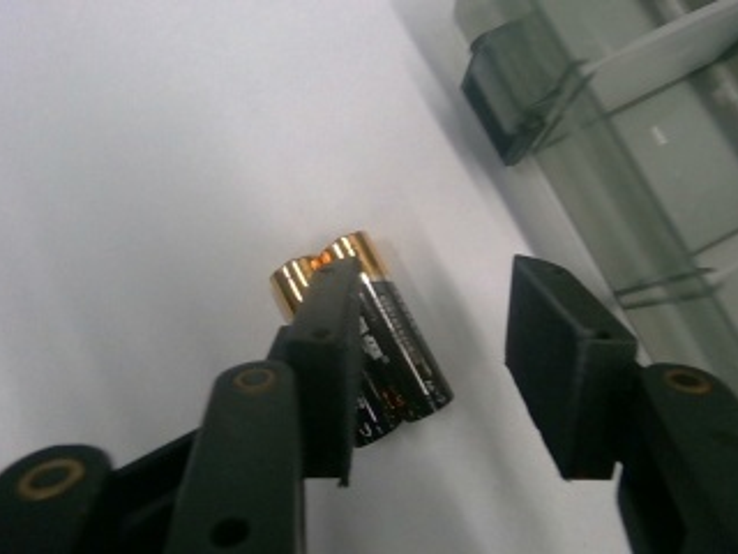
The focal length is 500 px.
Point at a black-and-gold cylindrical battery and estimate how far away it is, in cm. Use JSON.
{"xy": [395, 345], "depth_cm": 12.2}
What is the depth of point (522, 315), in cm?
9.3
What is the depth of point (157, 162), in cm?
14.4
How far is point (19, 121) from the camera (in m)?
0.146
